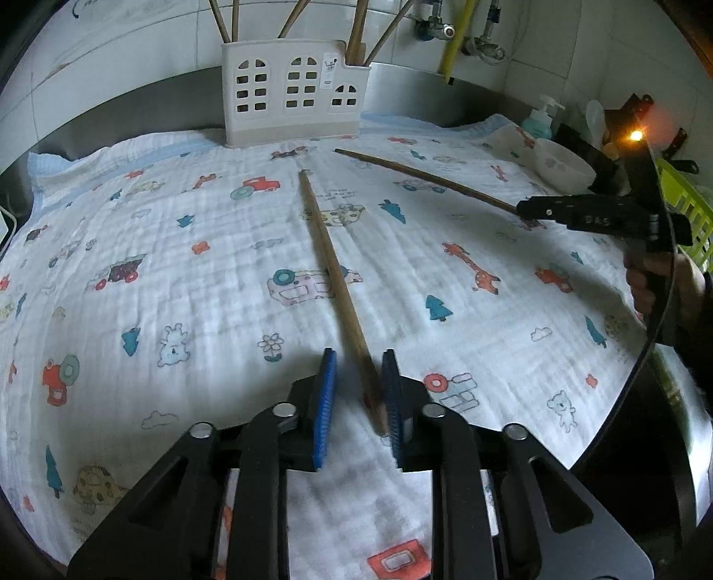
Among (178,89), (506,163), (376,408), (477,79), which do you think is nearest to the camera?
(376,408)

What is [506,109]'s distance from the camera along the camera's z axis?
0.487 metres

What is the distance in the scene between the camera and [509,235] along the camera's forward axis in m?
0.225

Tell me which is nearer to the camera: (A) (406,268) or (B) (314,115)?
(A) (406,268)

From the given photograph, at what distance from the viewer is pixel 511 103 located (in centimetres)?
47.1

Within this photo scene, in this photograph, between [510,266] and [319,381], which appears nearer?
[319,381]

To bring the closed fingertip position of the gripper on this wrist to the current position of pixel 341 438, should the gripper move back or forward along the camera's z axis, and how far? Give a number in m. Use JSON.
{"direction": "back", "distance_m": 0.027}

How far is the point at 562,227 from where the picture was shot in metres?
0.262

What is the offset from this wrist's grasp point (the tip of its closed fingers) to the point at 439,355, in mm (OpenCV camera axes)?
(42, 0, 5)

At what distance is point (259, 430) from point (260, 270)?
0.112m

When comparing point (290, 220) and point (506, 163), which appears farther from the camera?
point (506, 163)

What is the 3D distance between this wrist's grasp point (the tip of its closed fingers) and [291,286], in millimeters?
59

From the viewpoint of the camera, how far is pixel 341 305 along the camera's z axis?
15.0 centimetres

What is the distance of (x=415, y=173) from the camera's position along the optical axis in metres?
0.276

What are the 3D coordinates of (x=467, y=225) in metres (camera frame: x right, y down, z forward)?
(0.094, -0.055, 0.222)

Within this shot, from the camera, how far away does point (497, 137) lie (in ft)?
1.391

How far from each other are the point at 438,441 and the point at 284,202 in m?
0.200

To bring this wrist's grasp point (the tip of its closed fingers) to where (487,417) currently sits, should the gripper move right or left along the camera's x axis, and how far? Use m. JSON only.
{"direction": "right", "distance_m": 0.063}

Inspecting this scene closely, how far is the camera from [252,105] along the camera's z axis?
260 millimetres

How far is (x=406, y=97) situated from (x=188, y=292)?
48.7 cm

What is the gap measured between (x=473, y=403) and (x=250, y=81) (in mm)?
368

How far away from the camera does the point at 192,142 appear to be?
0.293 m

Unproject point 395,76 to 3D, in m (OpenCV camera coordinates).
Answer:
(0.065, -0.374, 0.377)

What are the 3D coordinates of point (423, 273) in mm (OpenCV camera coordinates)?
(42, -10, 175)

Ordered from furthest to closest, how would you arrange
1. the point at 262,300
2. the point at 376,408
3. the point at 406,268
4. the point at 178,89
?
the point at 178,89, the point at 406,268, the point at 262,300, the point at 376,408

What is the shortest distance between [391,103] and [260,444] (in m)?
0.525

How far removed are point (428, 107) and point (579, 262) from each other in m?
0.410
